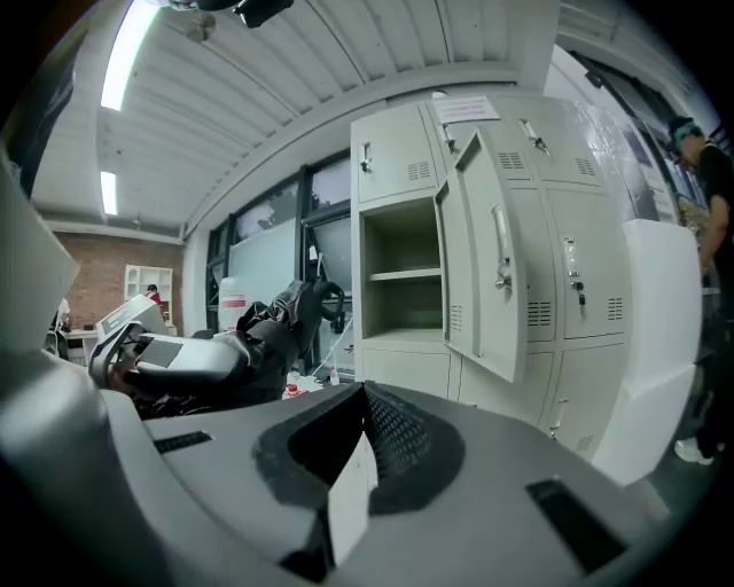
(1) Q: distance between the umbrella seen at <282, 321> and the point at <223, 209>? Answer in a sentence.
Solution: The distance separating the umbrella seen at <282, 321> and the point at <223, 209> is roughly 341.0 cm.
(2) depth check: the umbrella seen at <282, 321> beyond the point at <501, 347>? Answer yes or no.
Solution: no
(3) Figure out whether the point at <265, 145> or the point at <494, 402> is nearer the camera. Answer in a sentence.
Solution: The point at <494, 402> and the point at <265, 145> differ in depth, and the closer of them is the point at <494, 402>.
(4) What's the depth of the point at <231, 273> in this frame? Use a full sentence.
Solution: The distance from the camera to the point at <231, 273> comes out to 227.7 cm.
